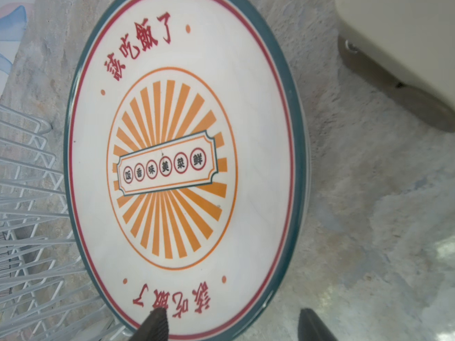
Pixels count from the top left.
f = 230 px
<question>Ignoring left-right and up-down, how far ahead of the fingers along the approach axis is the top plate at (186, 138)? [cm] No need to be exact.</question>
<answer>8 cm.</answer>
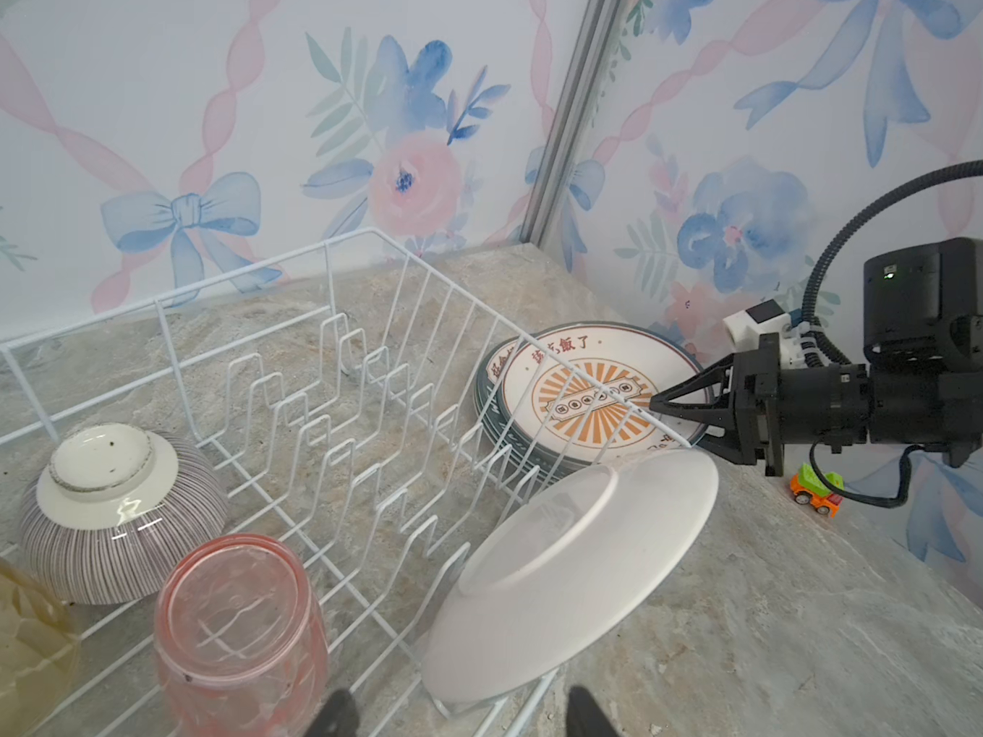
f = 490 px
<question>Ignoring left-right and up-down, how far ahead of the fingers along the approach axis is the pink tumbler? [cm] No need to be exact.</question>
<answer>9 cm.</answer>
